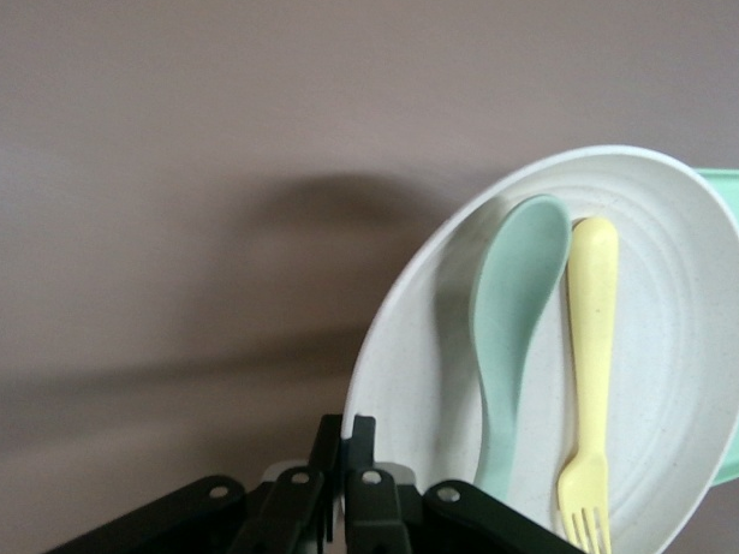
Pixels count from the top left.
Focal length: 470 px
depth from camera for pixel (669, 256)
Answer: Around 196 millimeters
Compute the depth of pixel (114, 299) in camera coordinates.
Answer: Around 210 millimeters
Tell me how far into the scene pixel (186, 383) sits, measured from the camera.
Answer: Around 227 millimeters
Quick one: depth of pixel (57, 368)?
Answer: Around 206 millimeters
